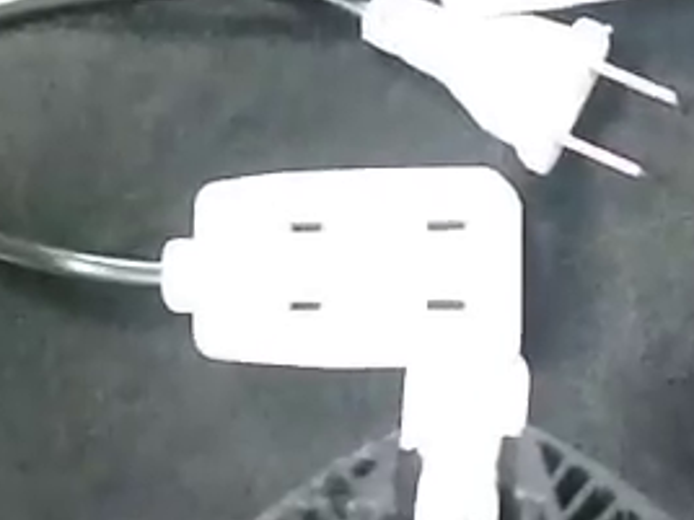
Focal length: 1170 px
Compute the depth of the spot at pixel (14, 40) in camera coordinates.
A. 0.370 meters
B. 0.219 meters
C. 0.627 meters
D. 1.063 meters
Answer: B
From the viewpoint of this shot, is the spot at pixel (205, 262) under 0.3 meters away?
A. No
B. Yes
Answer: B
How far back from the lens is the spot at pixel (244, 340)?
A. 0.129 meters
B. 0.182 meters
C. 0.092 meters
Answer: B
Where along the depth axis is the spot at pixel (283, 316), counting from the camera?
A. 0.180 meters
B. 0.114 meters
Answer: A
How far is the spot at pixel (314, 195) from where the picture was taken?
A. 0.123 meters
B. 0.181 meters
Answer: B
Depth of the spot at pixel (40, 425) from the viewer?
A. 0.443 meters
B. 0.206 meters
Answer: B
